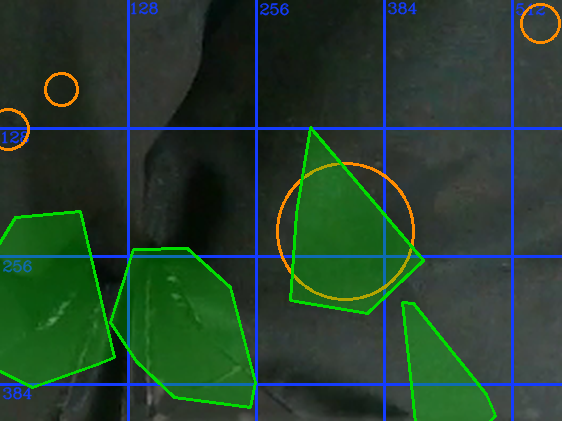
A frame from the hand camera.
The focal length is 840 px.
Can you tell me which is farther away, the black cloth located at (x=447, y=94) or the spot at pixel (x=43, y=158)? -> the black cloth located at (x=447, y=94)
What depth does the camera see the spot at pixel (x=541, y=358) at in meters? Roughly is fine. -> 0.22 metres
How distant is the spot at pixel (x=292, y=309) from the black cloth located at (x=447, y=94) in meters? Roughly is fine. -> 0.05 metres
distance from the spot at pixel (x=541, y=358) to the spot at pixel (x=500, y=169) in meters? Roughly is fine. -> 0.06 metres
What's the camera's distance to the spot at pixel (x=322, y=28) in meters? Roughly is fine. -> 0.16 metres
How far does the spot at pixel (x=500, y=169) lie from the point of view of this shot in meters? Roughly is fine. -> 0.18 metres
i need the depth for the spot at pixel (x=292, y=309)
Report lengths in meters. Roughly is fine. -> 0.18 metres
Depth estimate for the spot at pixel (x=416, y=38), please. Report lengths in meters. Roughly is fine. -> 0.16 metres
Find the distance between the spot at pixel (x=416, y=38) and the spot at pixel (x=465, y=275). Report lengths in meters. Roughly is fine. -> 0.06 metres
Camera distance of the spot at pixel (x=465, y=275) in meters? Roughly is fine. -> 0.19 metres
